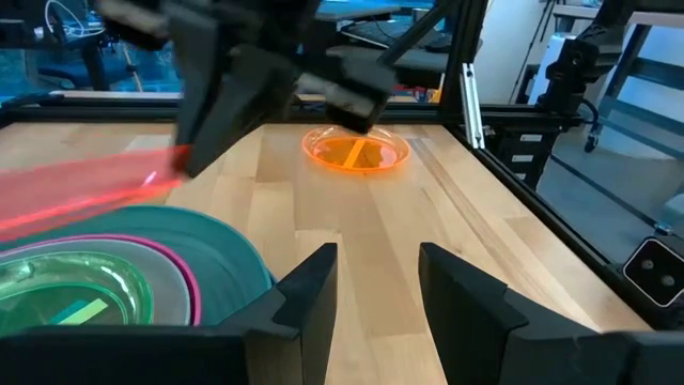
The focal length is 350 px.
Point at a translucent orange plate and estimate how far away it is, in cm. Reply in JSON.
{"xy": [376, 151], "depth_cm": 52.8}
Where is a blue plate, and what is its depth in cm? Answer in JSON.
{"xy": [219, 255], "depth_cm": 27.9}
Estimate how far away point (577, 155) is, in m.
2.676
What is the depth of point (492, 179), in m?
0.485
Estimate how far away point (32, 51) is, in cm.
209.4
